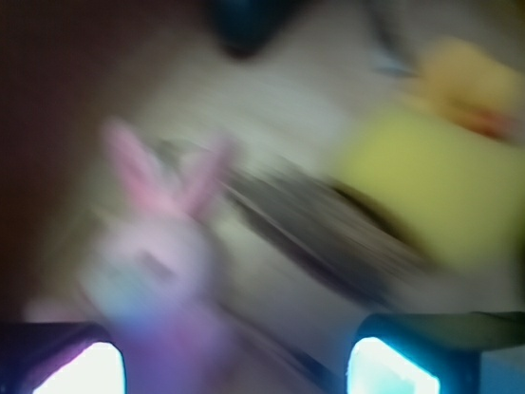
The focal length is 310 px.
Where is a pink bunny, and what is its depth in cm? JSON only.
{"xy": [152, 279], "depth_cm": 11.0}
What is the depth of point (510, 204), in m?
0.077
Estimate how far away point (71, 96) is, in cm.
10.4
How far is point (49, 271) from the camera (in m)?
0.115
